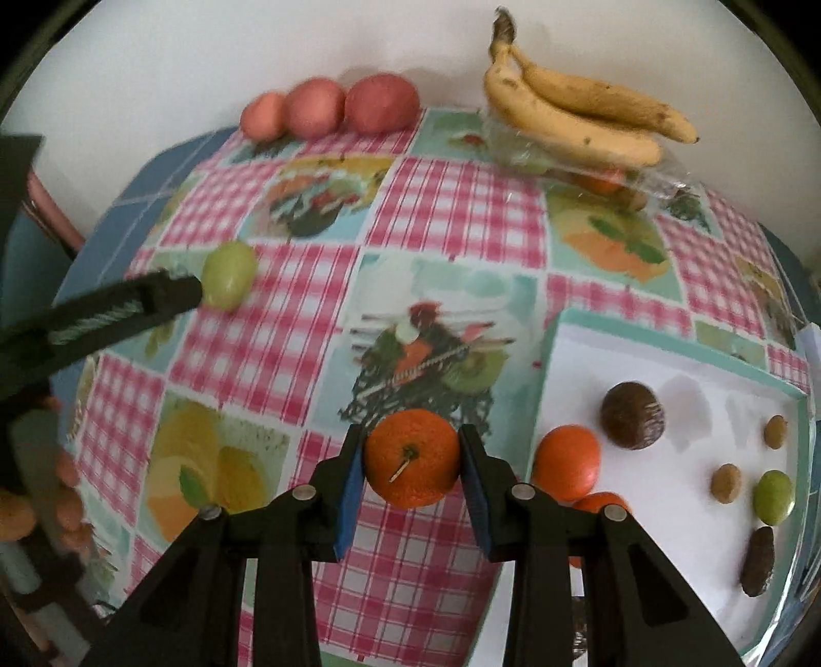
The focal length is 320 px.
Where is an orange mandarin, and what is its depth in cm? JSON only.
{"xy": [412, 464], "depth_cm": 9.8}
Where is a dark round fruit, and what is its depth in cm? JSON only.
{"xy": [633, 414], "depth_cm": 12.0}
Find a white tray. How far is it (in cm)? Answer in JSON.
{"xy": [667, 359], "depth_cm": 14.7}
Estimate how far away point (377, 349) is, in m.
0.177
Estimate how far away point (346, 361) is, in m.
0.176
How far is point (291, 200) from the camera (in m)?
0.231
